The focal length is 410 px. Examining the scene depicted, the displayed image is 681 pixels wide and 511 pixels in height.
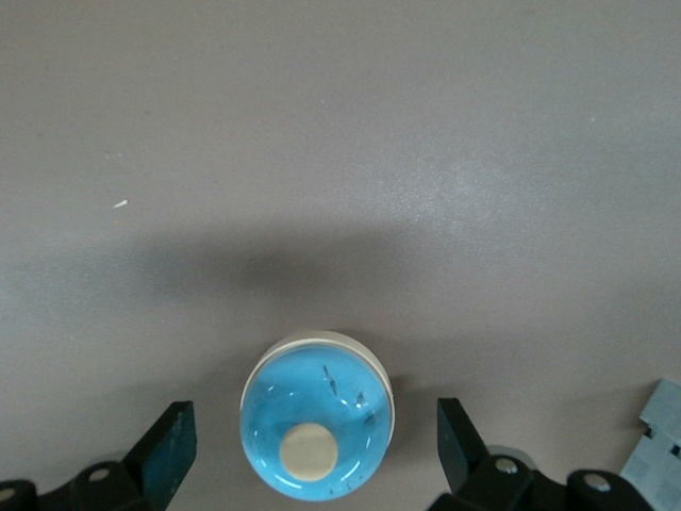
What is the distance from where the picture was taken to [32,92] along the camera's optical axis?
6.91 inches

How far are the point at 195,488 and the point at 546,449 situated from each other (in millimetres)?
156

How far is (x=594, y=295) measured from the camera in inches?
6.81

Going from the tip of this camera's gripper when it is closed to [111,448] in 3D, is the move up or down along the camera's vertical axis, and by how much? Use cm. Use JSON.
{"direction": "down", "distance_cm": 2.6}

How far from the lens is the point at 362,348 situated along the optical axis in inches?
6.81

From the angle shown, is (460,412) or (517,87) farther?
(517,87)

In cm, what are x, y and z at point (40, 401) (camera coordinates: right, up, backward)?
(-13.5, -6.5, -18.3)

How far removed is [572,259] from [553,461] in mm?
88

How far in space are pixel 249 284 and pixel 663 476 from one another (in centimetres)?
18.1

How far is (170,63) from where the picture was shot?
173 millimetres

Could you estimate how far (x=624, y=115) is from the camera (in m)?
0.17

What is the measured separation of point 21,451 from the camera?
18.4 centimetres

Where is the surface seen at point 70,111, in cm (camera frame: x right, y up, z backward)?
(-11.7, 6.3, -17.5)

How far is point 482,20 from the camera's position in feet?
0.55

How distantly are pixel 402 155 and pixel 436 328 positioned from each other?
0.244ft

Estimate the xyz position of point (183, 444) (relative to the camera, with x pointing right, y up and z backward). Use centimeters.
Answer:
(-5.5, -6.4, -14.1)

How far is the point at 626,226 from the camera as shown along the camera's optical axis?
17.1cm

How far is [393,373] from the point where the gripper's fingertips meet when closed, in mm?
37

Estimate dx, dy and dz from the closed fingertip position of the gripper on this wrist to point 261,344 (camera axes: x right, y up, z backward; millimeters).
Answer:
(-25, 22, -16)

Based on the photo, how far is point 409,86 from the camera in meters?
0.17

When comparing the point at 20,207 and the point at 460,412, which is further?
the point at 20,207

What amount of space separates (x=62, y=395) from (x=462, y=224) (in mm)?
192

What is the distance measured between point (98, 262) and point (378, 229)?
0.402 feet

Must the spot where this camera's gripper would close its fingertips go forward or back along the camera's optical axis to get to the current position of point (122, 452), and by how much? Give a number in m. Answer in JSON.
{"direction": "forward", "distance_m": 0.019}
